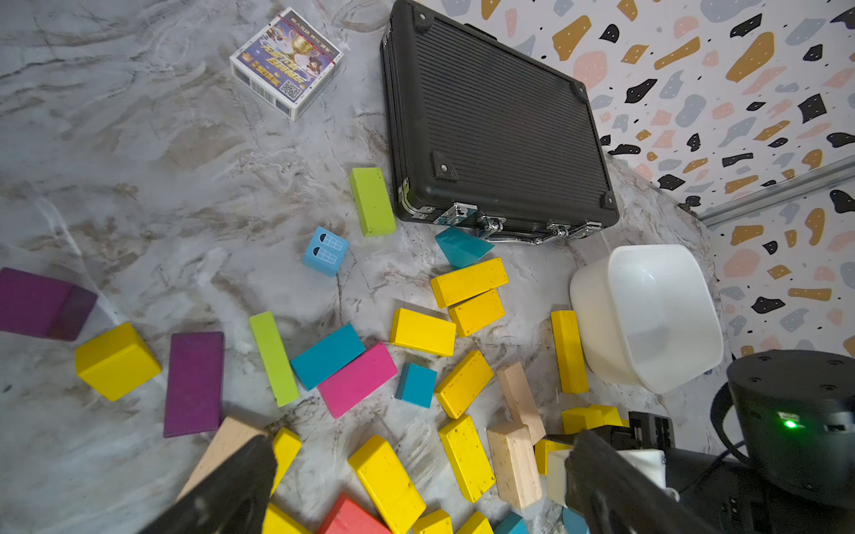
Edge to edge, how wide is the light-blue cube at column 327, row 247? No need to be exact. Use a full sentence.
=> The real-world width of the light-blue cube at column 327, row 247 is close to 29mm.
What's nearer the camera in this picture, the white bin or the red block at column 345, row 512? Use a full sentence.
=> In the depth comparison of the white bin and the red block at column 345, row 512, the closer one is the red block.
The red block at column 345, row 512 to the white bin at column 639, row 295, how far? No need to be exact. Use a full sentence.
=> The Euclidean distance from the red block at column 345, row 512 to the white bin at column 639, row 295 measures 488mm.
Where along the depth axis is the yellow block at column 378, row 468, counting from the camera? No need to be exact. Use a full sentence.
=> Measured from the camera, the yellow block at column 378, row 468 is 218mm away.
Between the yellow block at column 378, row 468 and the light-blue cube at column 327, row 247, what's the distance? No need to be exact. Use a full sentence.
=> Between the yellow block at column 378, row 468 and the light-blue cube at column 327, row 247, the distance is 162mm.
